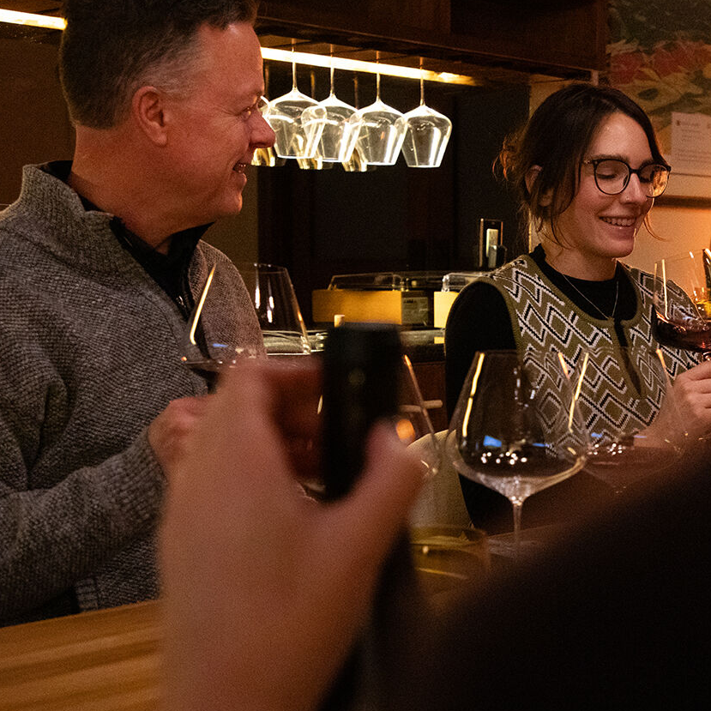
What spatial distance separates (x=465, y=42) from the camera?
10.8ft

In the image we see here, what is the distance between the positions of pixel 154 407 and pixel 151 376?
43 millimetres

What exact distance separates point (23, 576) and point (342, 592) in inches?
39.0

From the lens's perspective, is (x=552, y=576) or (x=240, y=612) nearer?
(x=552, y=576)

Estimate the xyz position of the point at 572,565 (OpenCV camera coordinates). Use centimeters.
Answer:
(4, 4, 21)

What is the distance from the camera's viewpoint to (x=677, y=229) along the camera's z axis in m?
4.35

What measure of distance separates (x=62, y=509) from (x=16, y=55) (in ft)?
7.65

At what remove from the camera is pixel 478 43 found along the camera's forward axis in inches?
131

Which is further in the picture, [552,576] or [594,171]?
[594,171]

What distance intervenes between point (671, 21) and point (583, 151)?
2376 mm

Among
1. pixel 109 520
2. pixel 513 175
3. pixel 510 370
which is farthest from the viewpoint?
pixel 513 175

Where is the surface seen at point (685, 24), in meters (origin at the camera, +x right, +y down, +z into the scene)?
(1.32, -1.32, 4.31)

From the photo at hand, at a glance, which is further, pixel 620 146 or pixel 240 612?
pixel 620 146

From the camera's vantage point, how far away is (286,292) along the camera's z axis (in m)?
1.17

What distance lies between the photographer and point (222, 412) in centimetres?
28

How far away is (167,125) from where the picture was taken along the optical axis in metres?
1.56

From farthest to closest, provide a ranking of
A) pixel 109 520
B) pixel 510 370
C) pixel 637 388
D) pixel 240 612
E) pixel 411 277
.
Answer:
pixel 411 277, pixel 637 388, pixel 109 520, pixel 510 370, pixel 240 612

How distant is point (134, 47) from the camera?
1549 mm

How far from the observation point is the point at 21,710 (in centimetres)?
74

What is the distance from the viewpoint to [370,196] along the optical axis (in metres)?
4.32

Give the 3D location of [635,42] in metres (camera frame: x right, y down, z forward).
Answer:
(1.07, -1.19, 4.09)

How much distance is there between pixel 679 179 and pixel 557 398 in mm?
3633

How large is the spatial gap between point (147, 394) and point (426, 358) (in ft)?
5.77
